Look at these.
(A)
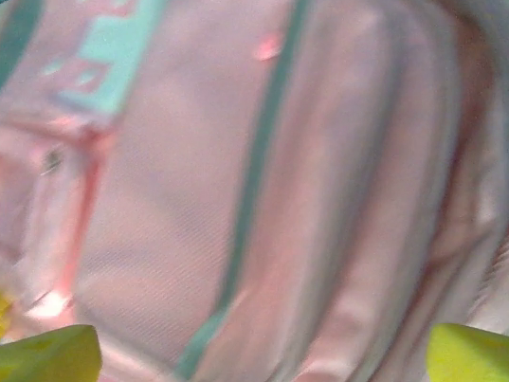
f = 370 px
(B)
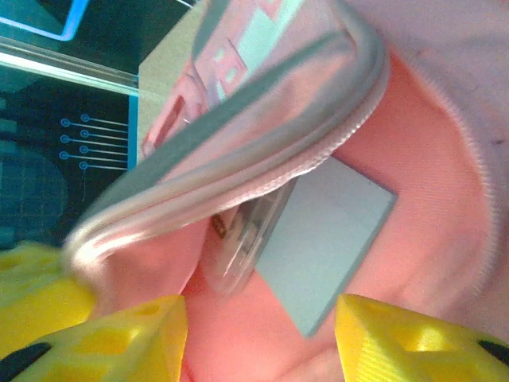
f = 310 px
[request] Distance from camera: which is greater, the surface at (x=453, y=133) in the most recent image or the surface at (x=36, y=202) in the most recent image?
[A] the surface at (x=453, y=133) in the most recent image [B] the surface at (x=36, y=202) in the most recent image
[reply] [B] the surface at (x=36, y=202) in the most recent image
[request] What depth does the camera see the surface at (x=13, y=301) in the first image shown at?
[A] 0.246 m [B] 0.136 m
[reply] [A] 0.246 m
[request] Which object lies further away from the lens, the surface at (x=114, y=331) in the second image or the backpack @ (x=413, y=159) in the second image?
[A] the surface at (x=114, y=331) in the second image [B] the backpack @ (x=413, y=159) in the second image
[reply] [B] the backpack @ (x=413, y=159) in the second image
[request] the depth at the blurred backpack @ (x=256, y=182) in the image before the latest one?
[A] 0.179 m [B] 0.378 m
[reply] [A] 0.179 m
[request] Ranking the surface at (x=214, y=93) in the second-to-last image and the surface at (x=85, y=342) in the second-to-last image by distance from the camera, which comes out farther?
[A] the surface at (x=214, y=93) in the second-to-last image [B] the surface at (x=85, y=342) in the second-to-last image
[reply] [A] the surface at (x=214, y=93) in the second-to-last image
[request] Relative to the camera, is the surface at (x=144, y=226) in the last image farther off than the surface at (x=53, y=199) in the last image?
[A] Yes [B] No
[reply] [B] No
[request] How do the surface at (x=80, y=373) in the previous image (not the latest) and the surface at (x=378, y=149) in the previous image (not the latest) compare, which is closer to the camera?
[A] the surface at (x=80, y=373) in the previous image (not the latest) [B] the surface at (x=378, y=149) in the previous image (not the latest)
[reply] [A] the surface at (x=80, y=373) in the previous image (not the latest)
